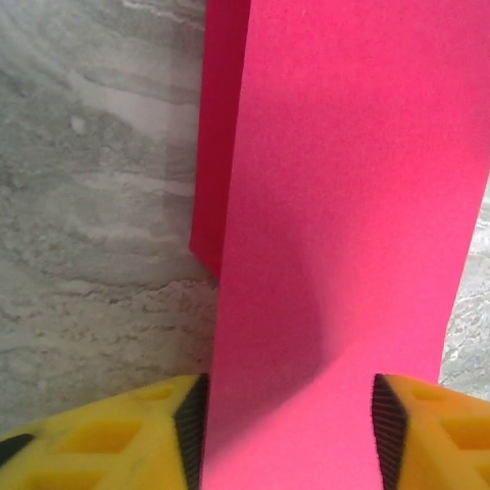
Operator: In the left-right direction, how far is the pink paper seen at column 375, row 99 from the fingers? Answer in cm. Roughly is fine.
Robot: right: 2cm
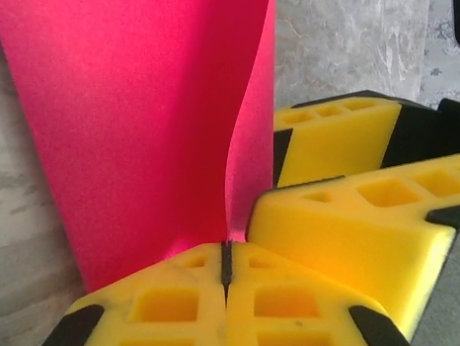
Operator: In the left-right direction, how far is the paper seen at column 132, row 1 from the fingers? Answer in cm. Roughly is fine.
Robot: left: 2cm
